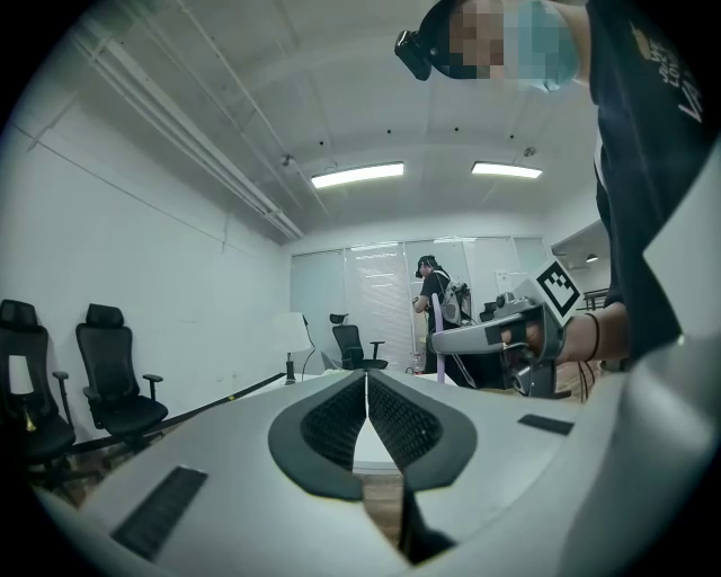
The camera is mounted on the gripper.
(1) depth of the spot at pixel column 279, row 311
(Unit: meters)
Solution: 3.107
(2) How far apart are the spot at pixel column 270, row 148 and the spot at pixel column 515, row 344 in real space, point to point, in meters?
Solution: 3.421
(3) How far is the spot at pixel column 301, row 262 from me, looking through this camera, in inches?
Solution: 128.3
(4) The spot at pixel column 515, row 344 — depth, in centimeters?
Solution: 14.2
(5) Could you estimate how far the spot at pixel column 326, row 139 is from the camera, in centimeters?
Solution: 211.7
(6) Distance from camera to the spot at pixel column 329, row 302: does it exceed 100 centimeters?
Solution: yes
